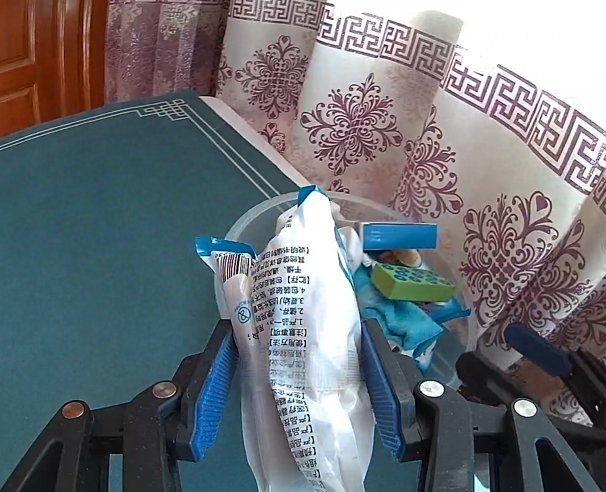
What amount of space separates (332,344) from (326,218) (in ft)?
0.145

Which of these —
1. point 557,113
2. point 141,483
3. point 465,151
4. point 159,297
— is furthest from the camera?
point 465,151

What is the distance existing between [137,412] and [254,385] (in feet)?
0.146

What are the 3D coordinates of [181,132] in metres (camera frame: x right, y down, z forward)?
(-0.168, -0.156, 0.407)

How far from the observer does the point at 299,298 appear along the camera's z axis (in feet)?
0.329

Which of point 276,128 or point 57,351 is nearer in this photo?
point 57,351

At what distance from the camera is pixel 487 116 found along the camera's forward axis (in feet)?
0.790

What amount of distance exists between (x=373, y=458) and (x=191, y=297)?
0.185 meters

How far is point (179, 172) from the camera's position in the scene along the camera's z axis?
0.348 metres

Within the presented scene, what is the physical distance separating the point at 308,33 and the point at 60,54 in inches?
28.77

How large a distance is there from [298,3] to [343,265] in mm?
470

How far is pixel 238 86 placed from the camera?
474 mm

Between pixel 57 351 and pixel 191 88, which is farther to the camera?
pixel 191 88

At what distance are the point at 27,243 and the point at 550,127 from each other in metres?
0.455

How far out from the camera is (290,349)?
9.6 cm

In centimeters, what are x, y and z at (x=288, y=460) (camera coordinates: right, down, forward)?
(-0.4, 6.9, 8.8)

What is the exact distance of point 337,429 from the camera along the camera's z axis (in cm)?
8.5

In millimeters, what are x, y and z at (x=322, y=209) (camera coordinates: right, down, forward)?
(7, -13, 116)

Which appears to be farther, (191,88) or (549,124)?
(191,88)

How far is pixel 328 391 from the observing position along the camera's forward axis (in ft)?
0.300

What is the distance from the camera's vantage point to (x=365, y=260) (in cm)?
23.8

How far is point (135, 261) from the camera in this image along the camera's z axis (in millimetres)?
254

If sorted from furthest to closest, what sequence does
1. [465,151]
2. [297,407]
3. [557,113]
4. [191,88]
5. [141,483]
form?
[191,88]
[465,151]
[557,113]
[297,407]
[141,483]
